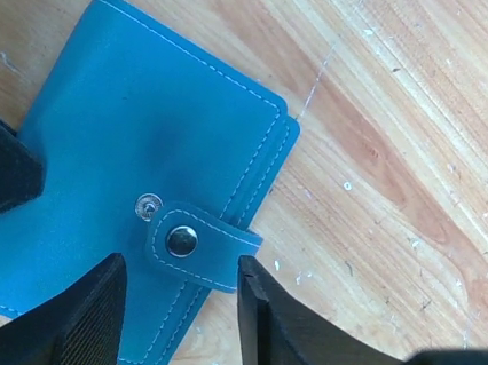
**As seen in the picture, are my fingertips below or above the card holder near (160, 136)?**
below

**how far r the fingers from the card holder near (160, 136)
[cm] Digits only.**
4

